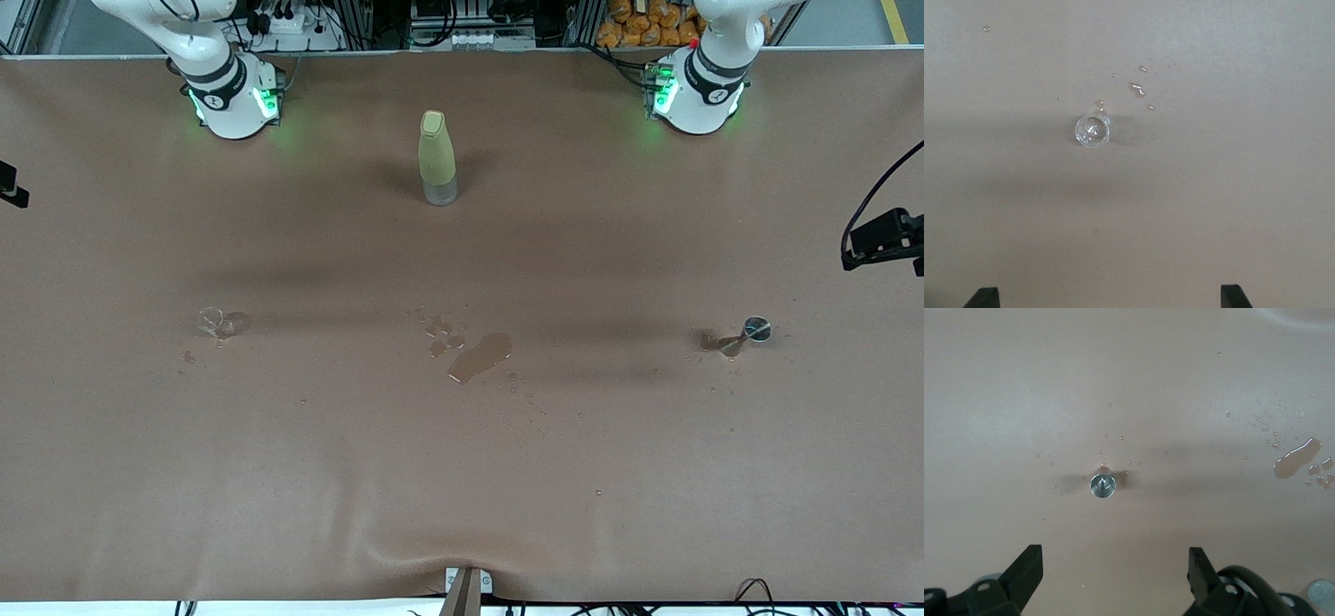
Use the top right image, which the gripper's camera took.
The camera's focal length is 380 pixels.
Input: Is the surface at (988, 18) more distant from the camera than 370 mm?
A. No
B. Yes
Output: B
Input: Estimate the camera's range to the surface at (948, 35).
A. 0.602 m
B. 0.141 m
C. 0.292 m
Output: A
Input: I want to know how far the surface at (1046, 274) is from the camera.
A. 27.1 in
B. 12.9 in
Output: A
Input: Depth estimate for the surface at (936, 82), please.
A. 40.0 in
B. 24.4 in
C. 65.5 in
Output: B
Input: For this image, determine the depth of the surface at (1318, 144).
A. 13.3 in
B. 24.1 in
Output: B
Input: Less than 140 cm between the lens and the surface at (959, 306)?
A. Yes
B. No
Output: A
